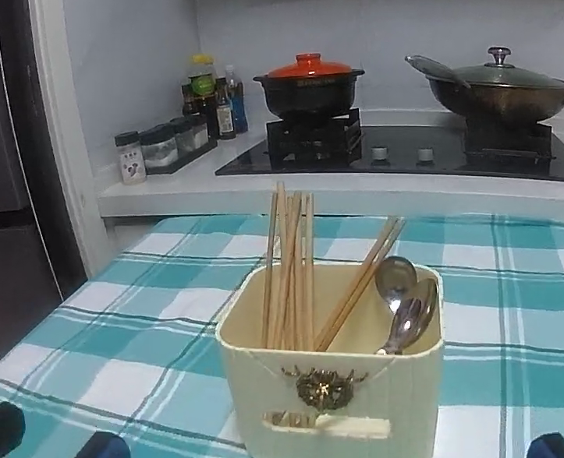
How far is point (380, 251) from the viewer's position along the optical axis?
0.397m

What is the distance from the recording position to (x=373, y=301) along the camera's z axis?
400 mm

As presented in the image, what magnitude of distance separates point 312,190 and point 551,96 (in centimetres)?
51.0

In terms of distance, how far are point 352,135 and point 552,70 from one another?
0.588m

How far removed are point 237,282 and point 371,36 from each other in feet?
2.851

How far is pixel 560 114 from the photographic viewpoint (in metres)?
1.117

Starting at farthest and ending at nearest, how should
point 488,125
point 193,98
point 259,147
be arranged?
point 193,98 > point 259,147 > point 488,125

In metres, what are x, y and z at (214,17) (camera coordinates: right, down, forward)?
(-0.207, -0.633, 1.321)

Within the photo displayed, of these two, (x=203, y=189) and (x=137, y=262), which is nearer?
(x=137, y=262)

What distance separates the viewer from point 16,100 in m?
0.848

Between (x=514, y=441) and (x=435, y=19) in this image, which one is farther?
(x=435, y=19)

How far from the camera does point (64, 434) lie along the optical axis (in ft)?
1.350

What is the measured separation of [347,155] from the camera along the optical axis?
0.986 metres

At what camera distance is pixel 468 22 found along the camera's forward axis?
111.2 cm

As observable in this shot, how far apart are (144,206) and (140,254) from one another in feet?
0.591

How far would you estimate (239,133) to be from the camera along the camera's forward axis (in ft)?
4.483

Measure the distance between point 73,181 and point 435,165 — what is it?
70.9cm

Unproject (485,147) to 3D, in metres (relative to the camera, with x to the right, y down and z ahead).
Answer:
(0.416, -0.179, 0.924)

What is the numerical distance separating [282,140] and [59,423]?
2.522 ft

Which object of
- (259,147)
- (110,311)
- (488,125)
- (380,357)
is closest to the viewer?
(380,357)

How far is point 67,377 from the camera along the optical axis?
1.629 ft

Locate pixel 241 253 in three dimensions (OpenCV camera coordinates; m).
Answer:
(-0.063, 0.037, 0.741)

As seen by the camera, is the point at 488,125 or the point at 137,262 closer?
the point at 137,262
